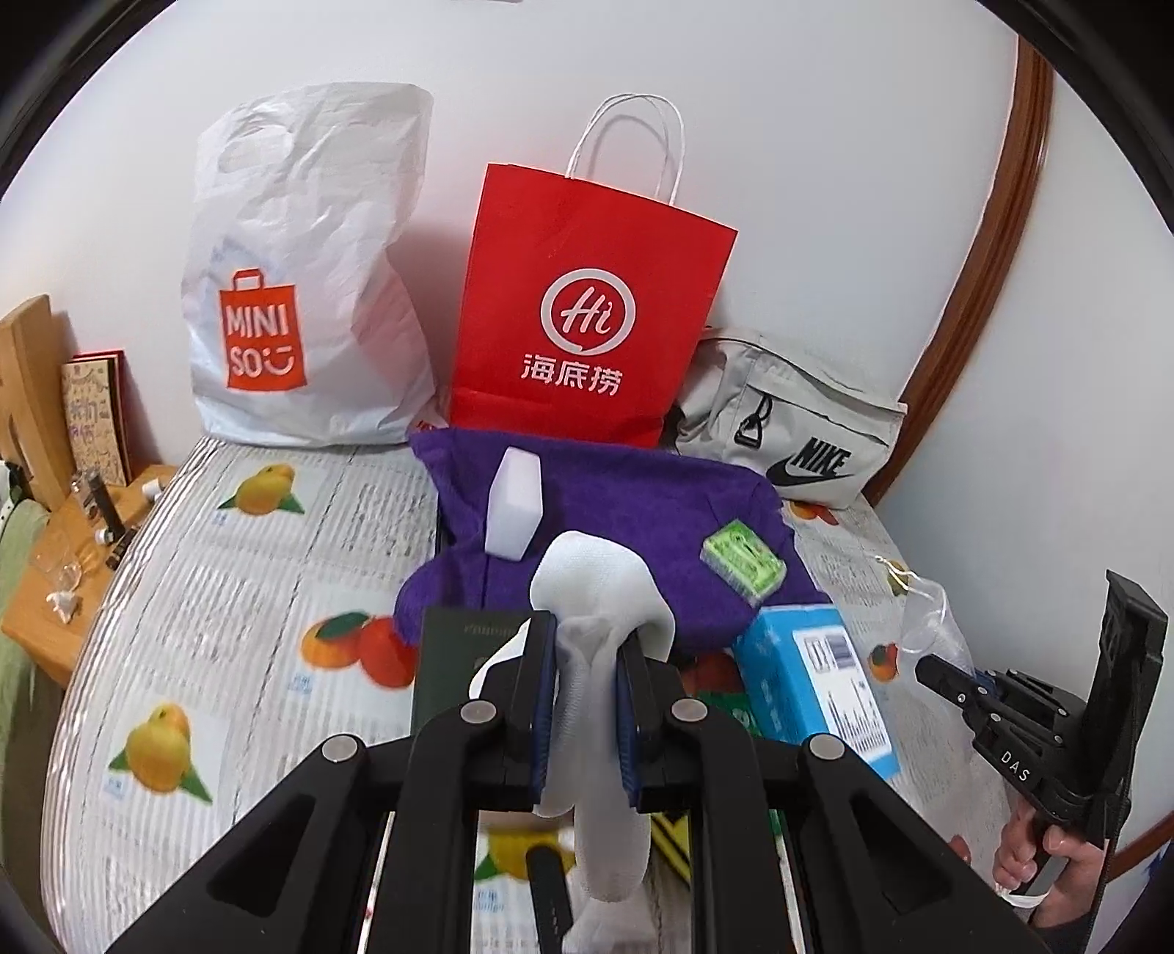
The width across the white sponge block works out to 4.0 centimetres.
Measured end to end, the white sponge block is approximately 9.0 centimetres.
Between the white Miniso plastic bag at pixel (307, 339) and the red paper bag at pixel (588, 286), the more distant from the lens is the red paper bag.
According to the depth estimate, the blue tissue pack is 27.2 centimetres from the camera.
